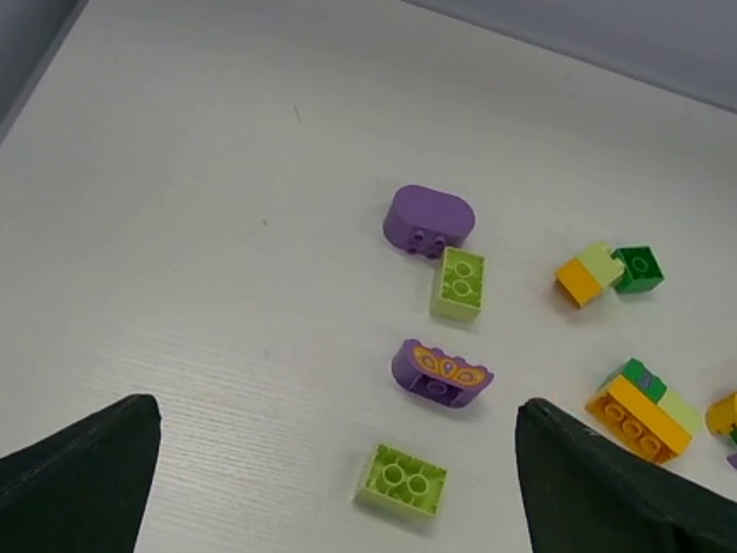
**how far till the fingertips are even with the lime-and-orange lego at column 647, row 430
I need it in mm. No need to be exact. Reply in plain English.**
Still 155 mm.

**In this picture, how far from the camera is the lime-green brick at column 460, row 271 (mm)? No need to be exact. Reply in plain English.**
483 mm, roughly.

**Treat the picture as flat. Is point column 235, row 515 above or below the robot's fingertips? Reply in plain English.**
Point column 235, row 515 appears below the robot's fingertips in the picture.

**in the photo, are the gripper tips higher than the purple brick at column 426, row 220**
No.

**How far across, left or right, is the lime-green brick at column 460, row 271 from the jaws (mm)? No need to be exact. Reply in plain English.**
79 mm to the right or so.

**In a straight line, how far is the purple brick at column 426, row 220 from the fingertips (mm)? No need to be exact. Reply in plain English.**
351 mm.

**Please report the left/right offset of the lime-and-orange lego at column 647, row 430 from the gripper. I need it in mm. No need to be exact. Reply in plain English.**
201 mm to the right, more or less.

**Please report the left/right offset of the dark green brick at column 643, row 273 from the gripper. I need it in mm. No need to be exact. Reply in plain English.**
Approximately 228 mm to the right.

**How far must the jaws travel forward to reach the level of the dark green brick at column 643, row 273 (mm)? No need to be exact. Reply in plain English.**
Approximately 288 mm.

